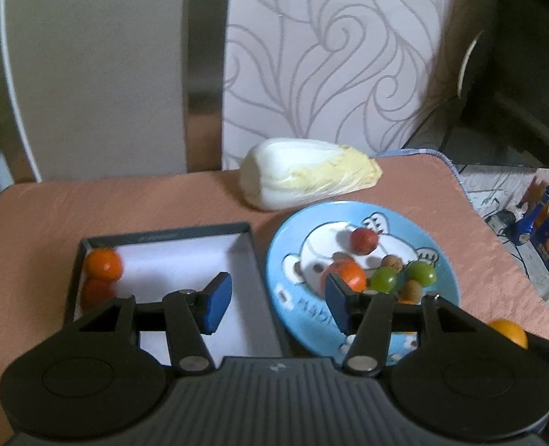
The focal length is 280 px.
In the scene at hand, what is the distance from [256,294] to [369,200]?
215 mm

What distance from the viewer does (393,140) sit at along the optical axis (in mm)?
557

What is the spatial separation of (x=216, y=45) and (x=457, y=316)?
362 millimetres

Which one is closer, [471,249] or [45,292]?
[45,292]

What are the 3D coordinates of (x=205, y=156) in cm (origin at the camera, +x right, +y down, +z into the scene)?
(-10.5, -10.0, 41.4)

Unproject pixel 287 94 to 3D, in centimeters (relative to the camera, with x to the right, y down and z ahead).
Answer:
(2.0, -21.0, 43.7)

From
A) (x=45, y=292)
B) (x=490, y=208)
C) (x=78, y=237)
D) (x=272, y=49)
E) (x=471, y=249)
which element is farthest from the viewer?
(x=490, y=208)

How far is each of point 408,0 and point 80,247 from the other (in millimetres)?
589

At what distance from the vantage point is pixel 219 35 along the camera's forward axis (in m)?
0.292

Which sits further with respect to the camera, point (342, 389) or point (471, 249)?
point (471, 249)

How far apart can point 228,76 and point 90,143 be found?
0.234 m

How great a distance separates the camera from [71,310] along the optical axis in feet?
0.598

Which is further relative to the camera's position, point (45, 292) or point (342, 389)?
point (45, 292)

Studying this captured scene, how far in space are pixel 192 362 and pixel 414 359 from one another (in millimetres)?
55

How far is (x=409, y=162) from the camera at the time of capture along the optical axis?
18.80 inches

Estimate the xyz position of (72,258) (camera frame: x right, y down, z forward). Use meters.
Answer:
(-0.219, 0.040, 0.251)

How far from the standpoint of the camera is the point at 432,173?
0.466 m

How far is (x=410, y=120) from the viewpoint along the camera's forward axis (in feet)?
1.727

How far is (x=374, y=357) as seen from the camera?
0.064 m

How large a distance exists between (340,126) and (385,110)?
102 millimetres

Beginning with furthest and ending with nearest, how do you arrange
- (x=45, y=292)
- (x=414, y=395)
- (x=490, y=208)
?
(x=490, y=208), (x=45, y=292), (x=414, y=395)

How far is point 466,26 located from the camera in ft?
1.239

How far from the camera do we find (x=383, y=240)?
312 millimetres
